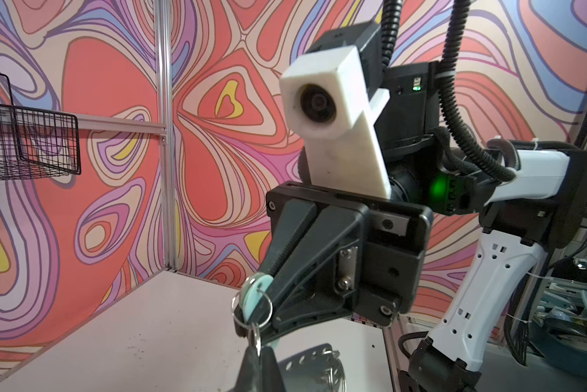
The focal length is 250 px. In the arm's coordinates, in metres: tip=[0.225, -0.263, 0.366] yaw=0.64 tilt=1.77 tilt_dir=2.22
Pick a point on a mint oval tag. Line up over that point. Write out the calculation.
Mint oval tag: at (255, 290)
Spot straight below the gripper: below the picture
Gap right in the picture: about -0.001 m
Gap up in the picture: about 0.027 m
Picture right, in the arm's axes = (cos(yaw), sin(yaw)) = (cos(0.64), sin(0.64)) = (0.802, 0.597)
Picture up, in the arm's axes = (-sin(yaw), cos(yaw)) = (-0.597, 0.802)
Move = gap right * picture right + gap up * picture up = -0.001 * (0.802, 0.597) + 0.027 * (-0.597, 0.802) = (-0.017, 0.021) m
Goal = tip + move = (0.225, -0.263) + (-0.017, 0.021) = (0.208, -0.242) m
Length of the move = sqrt((-0.017)^2 + 0.021^2) = 0.027 m
Already lined up (within 0.02 m)? 0.027 >= 0.02, so no
